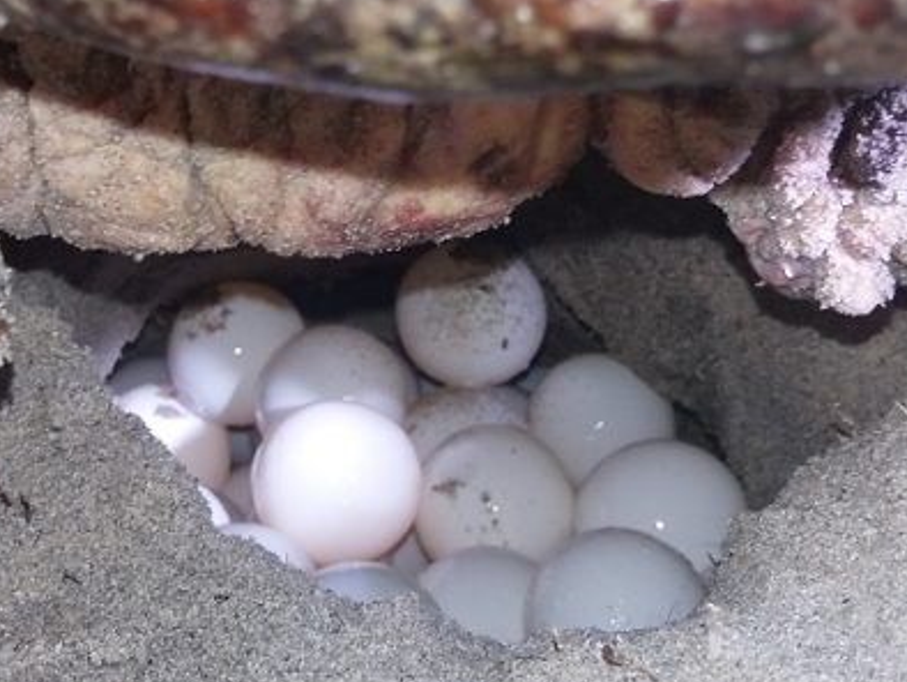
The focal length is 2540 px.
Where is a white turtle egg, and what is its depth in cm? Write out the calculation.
Pixel: (613, 584)
Edge pixels: (530, 593), (698, 577)
Size in the image = √((698 - 530)² + (593 - 577)²) = 169 px
Real size ≈ 4.0 cm
Distance = focal length · real size / size in the image = 2540 · 4.0 / 169 = 60.1 cm
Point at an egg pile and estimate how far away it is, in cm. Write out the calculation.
Pixel: (440, 452)
Edge pixels: (123, 365), (721, 540)
Size in the image = √((721 - 123)² + (540 - 365)²) = 623 px
Real size ≈ 16.3 cm
Distance = focal length · real size / size in the image = 2540 · 16.3 / 623 = 66.5 cm
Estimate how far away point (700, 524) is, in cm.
63.9
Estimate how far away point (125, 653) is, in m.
0.517
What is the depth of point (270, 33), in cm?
41.6
